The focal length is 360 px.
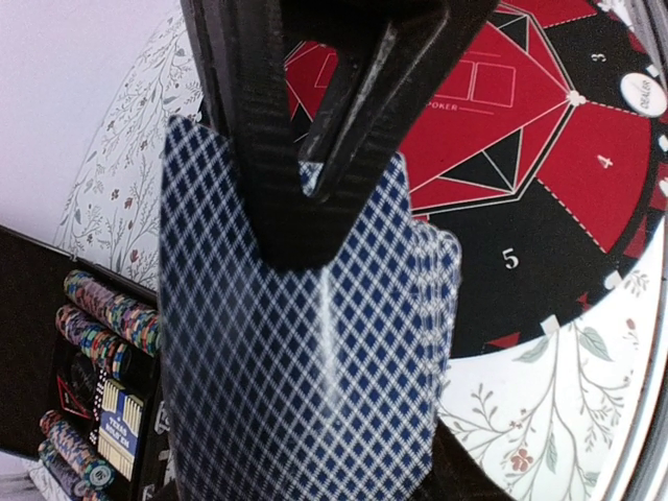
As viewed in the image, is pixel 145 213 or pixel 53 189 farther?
pixel 53 189

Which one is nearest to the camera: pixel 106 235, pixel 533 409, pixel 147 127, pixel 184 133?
pixel 184 133

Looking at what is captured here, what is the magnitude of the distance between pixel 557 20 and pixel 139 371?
53.0 centimetres

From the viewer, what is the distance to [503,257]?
0.23m

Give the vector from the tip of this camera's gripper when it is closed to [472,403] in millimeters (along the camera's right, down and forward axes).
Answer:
(95, 54, 118)

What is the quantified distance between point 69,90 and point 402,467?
2.013 ft

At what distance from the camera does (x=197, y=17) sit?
0.07m

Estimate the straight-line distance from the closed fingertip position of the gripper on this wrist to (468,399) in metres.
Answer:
0.16

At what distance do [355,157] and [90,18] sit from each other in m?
0.61

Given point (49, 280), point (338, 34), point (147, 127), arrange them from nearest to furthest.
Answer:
point (338, 34) → point (49, 280) → point (147, 127)

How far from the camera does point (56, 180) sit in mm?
435

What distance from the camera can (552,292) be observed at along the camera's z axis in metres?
0.21

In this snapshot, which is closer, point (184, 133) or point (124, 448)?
point (184, 133)

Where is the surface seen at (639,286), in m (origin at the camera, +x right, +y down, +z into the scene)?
(0.218, 0.029, 0.186)

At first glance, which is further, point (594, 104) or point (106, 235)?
point (106, 235)

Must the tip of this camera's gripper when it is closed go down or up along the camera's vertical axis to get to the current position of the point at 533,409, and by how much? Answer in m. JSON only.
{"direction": "down", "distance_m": 0.058}

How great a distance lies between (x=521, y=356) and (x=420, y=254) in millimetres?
191

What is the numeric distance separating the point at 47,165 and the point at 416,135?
52.1 cm

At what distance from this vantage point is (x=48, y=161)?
1.357 ft

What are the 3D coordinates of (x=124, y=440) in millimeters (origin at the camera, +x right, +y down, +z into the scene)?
(-200, 189, 270)

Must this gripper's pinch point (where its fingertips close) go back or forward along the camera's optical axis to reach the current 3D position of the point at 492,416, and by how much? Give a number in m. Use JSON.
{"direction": "forward", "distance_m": 0.110}

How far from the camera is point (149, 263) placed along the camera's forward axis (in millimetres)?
345

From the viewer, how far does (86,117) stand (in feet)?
1.49

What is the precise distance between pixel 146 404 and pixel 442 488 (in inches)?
11.07

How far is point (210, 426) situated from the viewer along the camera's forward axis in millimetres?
49

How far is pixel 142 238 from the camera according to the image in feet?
1.18

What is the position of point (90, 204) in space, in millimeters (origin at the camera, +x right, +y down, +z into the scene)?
(-341, -59, 423)
